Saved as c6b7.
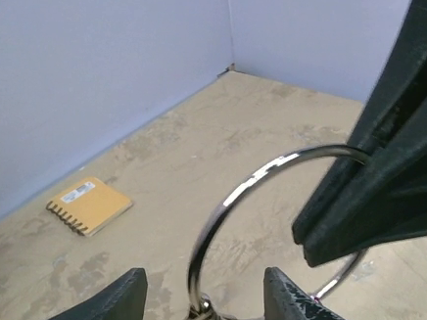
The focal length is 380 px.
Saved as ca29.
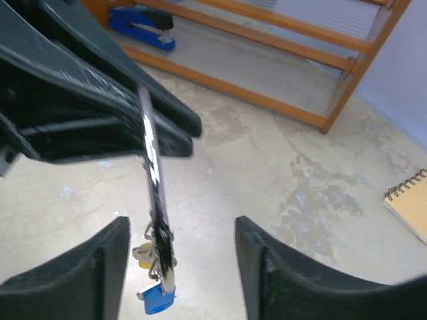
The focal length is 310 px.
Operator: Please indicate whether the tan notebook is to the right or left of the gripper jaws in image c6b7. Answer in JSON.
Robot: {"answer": "left"}
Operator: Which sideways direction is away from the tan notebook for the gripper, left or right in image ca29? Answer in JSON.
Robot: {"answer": "left"}
